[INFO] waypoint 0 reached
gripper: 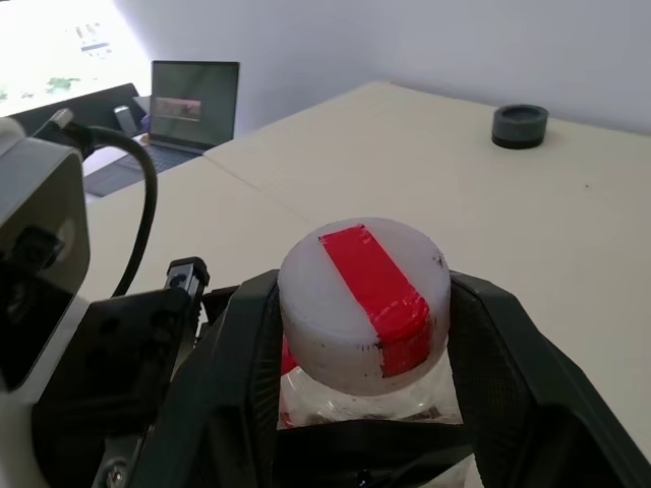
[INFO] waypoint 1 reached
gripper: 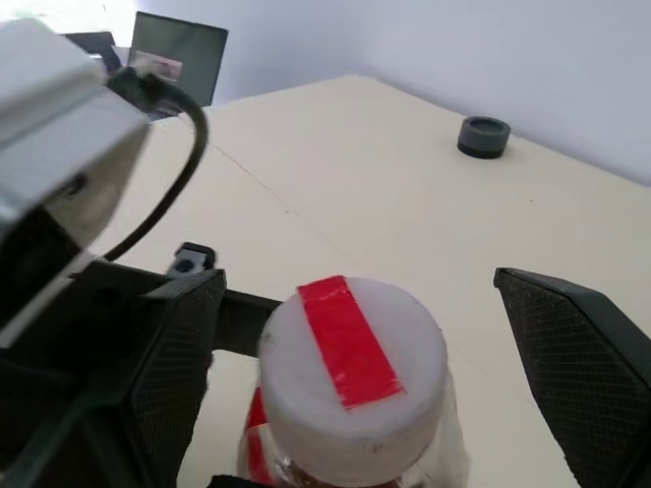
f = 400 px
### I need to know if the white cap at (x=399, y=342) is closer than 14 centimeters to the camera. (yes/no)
Yes

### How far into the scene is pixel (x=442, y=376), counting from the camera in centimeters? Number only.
7.4

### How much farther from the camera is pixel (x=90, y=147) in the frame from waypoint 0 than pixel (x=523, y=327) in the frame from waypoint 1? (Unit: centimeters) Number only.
3.3

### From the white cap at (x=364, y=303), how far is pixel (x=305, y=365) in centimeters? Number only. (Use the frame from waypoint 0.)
2.0

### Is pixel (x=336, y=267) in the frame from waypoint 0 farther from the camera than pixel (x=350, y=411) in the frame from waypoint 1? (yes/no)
Yes

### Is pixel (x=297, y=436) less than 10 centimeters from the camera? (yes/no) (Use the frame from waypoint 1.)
Yes

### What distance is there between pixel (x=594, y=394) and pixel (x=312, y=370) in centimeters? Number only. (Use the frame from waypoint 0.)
5.0

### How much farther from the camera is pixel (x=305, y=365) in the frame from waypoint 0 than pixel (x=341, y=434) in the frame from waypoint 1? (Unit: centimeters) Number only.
2.2

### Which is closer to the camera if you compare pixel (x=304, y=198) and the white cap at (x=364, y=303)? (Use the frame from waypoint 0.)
white cap at (x=364, y=303)

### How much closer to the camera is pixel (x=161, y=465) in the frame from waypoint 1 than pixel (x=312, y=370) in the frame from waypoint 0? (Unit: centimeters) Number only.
2.0

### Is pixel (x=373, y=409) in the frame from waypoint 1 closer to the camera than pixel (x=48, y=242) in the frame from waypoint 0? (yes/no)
Yes

